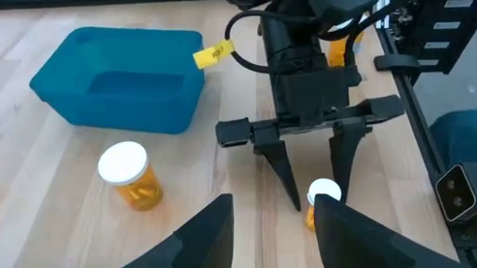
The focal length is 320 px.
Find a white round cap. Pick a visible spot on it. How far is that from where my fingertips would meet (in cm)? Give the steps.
Where the fingertips would meet: at (276, 209), depth ≈ 11.0 cm
White round cap: at (122, 164), depth ≈ 28.3 cm
Ahead = object depth - fingertip depth = 28.3 - 11.0 = 17.3 cm
Right of the fingertips ≈ -12.2 cm
Down from the fingertips ≈ -1.0 cm
Total distance = √(ahead² + right² + down²) = √(17.3² + (-12.2)² + (-1.0)²) = 21.2 cm
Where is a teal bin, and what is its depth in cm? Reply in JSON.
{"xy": [118, 79], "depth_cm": 45.1}
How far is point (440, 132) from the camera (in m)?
0.375
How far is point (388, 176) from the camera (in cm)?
33.5
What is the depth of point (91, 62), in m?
0.446
